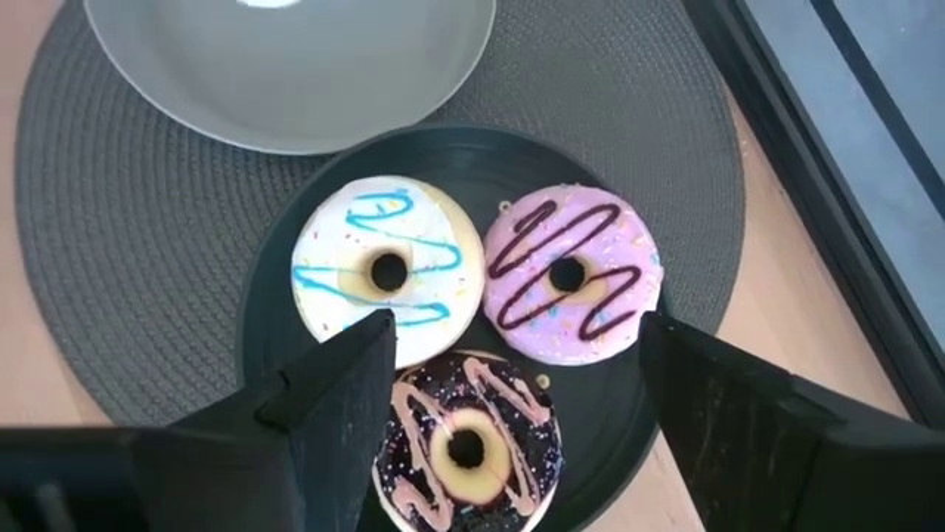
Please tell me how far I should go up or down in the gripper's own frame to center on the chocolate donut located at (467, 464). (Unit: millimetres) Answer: down 90 millimetres
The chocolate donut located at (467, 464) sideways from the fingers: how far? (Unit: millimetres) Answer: left 12 millimetres
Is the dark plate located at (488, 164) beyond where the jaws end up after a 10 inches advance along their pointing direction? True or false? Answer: false
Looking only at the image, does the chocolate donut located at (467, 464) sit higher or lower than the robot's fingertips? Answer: lower
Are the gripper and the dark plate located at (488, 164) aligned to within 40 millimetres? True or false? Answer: true
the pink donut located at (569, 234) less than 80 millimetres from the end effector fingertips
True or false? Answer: false
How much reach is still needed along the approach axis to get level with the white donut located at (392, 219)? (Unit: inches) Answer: 3.9 inches
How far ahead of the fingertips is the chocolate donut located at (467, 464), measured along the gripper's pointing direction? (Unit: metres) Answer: 0.060 metres
